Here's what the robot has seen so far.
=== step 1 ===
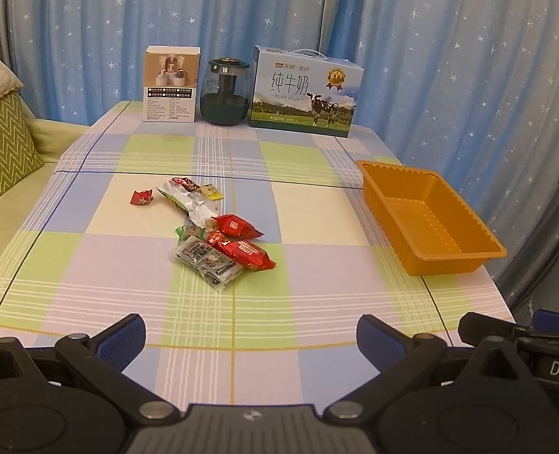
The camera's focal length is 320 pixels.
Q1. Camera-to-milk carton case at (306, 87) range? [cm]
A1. approx. 75.8 cm

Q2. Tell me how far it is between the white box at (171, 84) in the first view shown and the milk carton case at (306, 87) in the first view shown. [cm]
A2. approx. 32.9 cm

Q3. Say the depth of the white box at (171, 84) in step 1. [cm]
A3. approx. 69.5 cm

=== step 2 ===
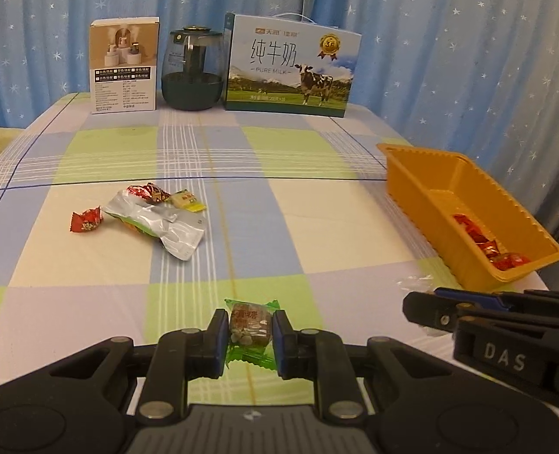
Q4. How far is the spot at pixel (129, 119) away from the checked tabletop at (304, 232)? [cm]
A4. approx. 39.7 cm

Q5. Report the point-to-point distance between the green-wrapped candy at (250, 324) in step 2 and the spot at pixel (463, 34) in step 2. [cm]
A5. approx. 99.0 cm

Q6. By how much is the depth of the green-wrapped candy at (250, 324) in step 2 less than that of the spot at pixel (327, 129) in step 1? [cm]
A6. 69.5 cm

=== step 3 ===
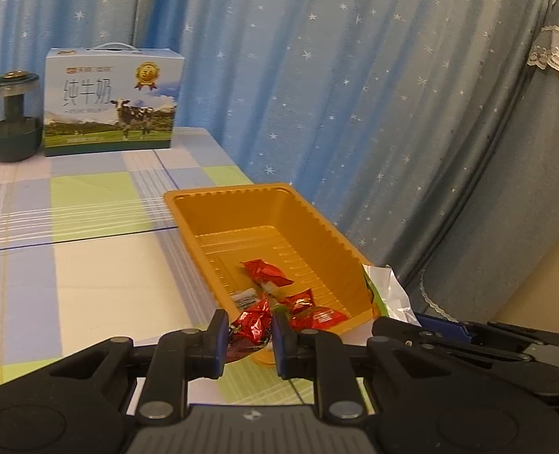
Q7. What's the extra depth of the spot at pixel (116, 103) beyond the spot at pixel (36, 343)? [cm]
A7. approx. 28.7 cm

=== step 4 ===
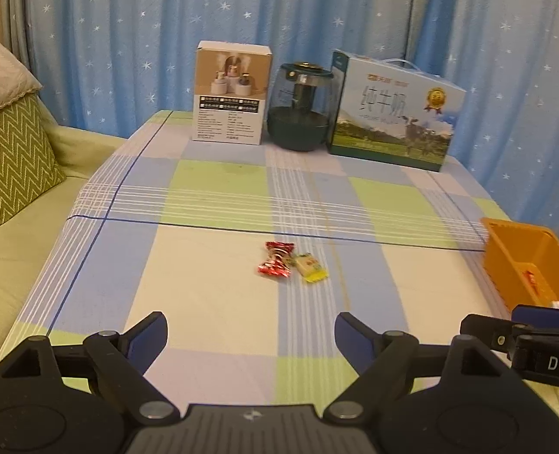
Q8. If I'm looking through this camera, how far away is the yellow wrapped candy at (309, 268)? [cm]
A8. approx. 35.8 cm

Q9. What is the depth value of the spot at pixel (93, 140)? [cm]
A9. approx. 96.7 cm

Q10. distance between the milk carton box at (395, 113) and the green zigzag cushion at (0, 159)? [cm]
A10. approx. 109.6 cm

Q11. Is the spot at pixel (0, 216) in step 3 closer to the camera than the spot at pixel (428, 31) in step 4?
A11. yes

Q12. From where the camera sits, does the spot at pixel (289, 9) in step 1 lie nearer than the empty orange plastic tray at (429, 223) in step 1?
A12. no

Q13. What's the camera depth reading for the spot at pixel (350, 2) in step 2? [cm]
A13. approx. 66.7 cm

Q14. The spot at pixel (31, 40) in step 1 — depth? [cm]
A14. approx. 91.7 cm

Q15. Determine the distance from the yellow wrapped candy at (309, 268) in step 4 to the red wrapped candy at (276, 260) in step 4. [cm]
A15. approx. 3.8 cm

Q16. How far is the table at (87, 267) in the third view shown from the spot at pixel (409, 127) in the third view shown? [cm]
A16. approx. 101.7 cm

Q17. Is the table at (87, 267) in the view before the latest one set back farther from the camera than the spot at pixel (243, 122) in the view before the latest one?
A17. no

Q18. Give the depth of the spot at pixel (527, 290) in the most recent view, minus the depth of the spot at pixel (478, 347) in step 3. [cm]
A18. 17.1 cm

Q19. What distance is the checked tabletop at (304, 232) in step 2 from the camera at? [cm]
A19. approx. 36.2 cm

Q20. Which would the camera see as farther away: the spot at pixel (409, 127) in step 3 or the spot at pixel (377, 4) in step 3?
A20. the spot at pixel (409, 127) in step 3

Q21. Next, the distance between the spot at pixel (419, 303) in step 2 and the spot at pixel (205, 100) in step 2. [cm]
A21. approx. 55.6 cm

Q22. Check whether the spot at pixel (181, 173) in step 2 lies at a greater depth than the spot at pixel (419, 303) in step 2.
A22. yes

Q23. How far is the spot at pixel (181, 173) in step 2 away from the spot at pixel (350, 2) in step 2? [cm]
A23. approx. 64.6 cm

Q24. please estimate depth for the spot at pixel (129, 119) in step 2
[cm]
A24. approx. 52.5 cm

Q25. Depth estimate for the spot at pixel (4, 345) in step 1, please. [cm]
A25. approx. 6.4 cm

